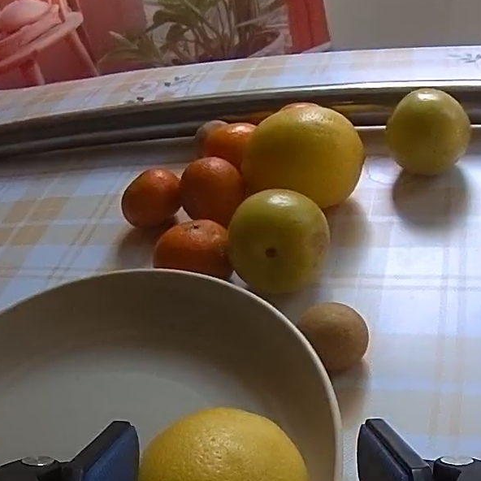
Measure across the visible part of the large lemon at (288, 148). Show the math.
Physical span ≈ 5.8 cm
Edge pixels: (249, 139), (362, 166)
Apparent span = √((362 - 249)² + (166 - 139)²) = 116 px
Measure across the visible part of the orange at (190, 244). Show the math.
Physical span ≈ 3.3 cm
Edge pixels: (159, 239), (226, 251)
Apparent span = √((226 - 159)² + (251 - 239)²) = 68 px
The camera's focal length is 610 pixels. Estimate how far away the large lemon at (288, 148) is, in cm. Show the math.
Distance = focal length × physical span / apparent span = 610 × 5.8 / 116 = 30.5 cm
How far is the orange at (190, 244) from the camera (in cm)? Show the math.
Distance = focal length × physical span / apparent span = 610 × 3.3 / 68 = 29.6 cm
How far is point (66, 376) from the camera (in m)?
0.264
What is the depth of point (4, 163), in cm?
45.7
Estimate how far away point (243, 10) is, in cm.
107.5
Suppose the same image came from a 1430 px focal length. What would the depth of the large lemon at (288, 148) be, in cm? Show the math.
Distance = focal length × physical span / apparent span = 1430 × 5.8 / 116 = 71.5 cm
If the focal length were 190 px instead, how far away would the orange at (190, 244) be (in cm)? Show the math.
Distance = focal length × physical span / apparent span = 190 × 3.3 / 68 = 9.2 cm
